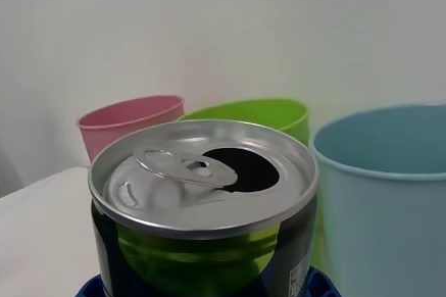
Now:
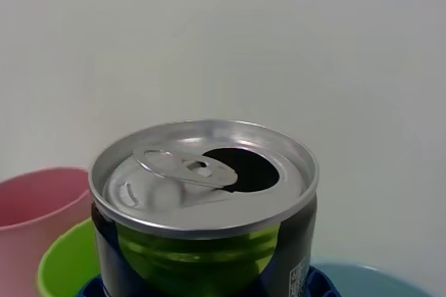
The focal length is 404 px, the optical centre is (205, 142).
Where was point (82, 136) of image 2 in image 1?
[164, 73]
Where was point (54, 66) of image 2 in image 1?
[142, 14]
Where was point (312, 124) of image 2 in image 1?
[376, 19]
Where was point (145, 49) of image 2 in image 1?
out of view
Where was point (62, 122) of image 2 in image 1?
[146, 64]
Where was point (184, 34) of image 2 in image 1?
out of view
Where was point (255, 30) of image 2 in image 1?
out of view
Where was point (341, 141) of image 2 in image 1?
[400, 29]
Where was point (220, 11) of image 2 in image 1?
out of view
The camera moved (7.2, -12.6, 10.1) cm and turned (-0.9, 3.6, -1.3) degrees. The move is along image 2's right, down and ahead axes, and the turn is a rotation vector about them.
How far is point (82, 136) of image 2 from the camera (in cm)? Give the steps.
Match in image 1: (164, 73)
Lens distortion: small
With the camera's turn undone = (164, 73) rotated by (0.9, -3.6, 1.3) degrees = (140, 65)
Disparity in y = 65 − 136 = -71 px
Pixels from centre = 65 − 142 = -77 px
Depth = (focal length × move down − pixels from centre × move ahead) / disparity = (404 × (-12.6) − (-77) × 10.1) / (-71) = (-5090.4 − (-777.7)) / (-71) = -4312.7 / (-71) = 60.7 cm
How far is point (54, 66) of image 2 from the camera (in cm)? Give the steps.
Match in image 1: (142, 14)
Lens distortion: small
With the camera's turn undone = (142, 14) rotated by (0.9, -3.6, 1.3) degrees = (118, 4)
Disparity in x = 118 − 54 = 64 px
Pixels from centre = 118 − 205 = -87 px
Depth = (focal length × move right − pixels from centre × move ahead) / disparity = (404 × 7.2 − (-87) × 10.1) / 64 = (2908.8 − (-878.7)) / 64 = 3787.5 / 64 = 59.2 cm
